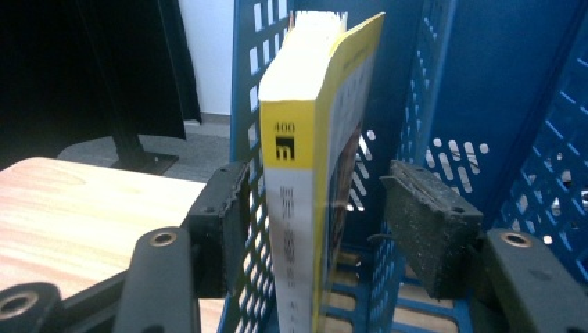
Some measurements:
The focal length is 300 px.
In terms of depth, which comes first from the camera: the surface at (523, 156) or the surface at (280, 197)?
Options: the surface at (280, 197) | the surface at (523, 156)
the surface at (280, 197)
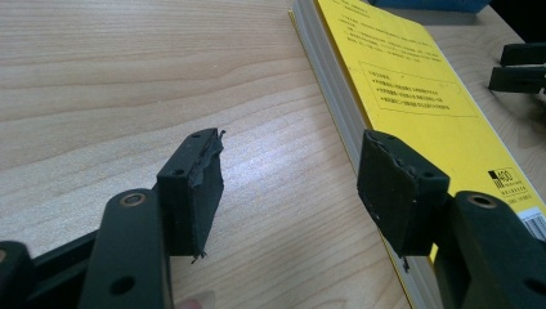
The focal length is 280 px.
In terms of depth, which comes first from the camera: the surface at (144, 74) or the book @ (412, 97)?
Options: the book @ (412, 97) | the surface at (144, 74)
the surface at (144, 74)
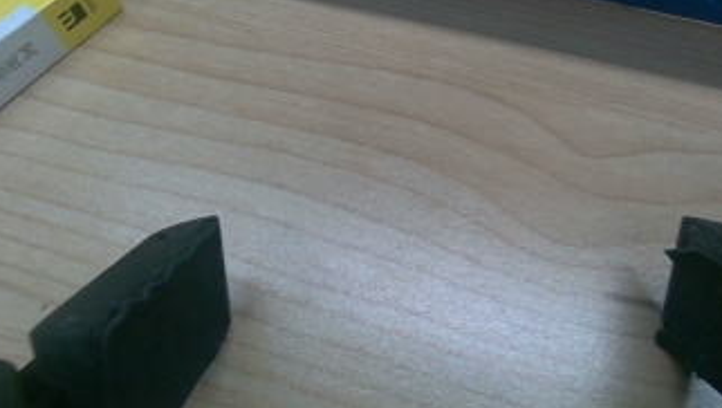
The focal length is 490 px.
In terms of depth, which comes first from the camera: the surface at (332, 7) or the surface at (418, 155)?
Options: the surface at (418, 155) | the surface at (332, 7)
the surface at (418, 155)
